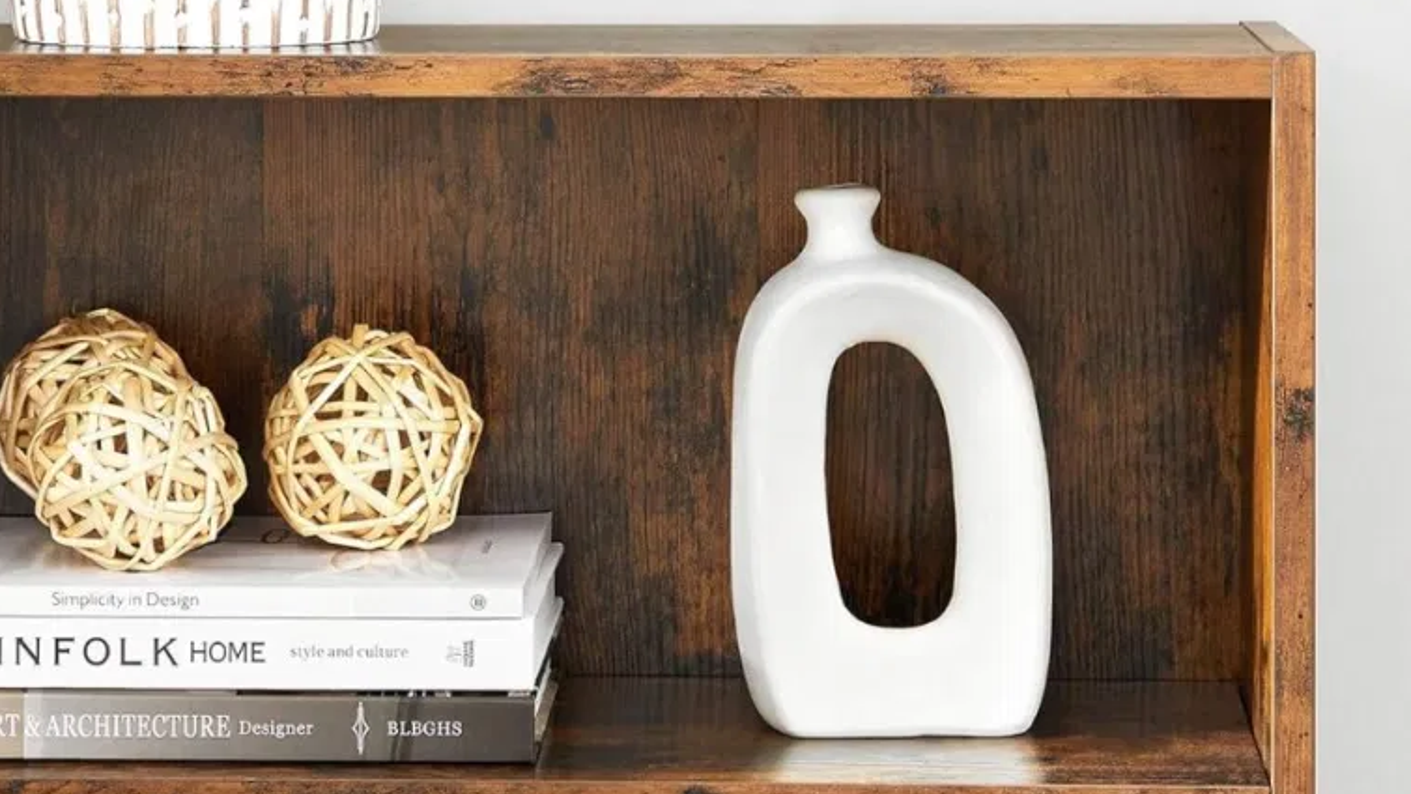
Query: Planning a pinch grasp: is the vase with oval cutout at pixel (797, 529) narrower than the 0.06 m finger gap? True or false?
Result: false
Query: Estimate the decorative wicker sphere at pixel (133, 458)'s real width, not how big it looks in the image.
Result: 0.09 m
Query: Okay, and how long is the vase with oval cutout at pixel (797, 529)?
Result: 0.21 m
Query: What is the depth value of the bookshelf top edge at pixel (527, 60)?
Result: 1.41 m
